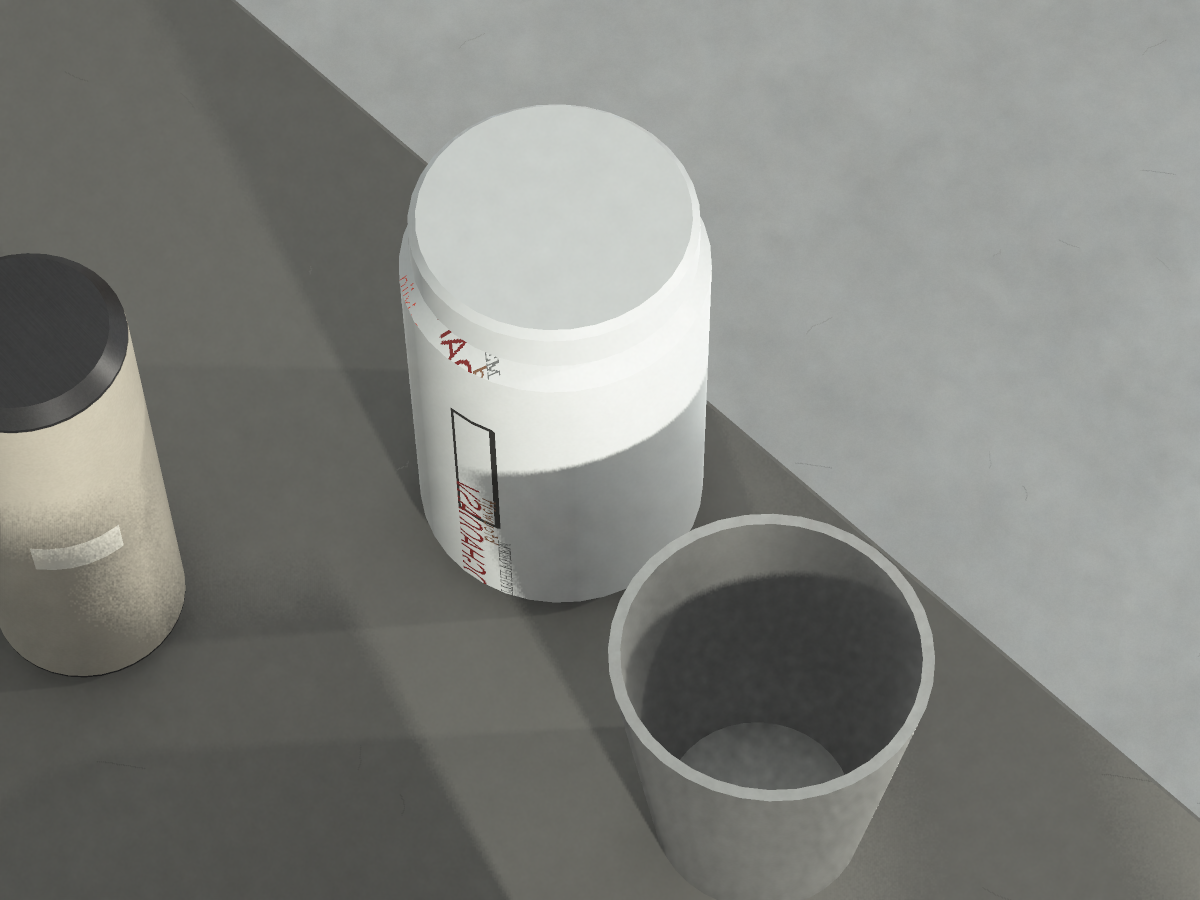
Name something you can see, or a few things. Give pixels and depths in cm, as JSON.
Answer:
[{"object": "can", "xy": [78, 478], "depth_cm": 81.4}]

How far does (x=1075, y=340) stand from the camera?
172.3cm

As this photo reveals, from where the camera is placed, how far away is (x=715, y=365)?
1716mm

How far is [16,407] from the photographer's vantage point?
2.586 ft

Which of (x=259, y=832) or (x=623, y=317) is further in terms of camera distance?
(x=259, y=832)

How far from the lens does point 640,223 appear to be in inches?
32.22

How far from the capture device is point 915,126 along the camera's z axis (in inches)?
70.87

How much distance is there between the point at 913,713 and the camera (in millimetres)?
793

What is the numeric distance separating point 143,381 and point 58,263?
14.4 cm

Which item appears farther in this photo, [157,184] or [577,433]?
[157,184]

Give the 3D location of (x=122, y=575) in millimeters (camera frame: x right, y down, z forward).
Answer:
(-126, 33, 860)

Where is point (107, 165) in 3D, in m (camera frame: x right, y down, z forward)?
(-0.150, -0.087, 0.995)

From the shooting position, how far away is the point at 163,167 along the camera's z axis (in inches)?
39.15

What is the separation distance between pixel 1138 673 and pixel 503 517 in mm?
806

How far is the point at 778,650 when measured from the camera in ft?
2.83

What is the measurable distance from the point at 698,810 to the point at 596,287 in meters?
0.13

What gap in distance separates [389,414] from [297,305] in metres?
0.05

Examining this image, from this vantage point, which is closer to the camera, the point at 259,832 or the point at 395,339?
the point at 259,832
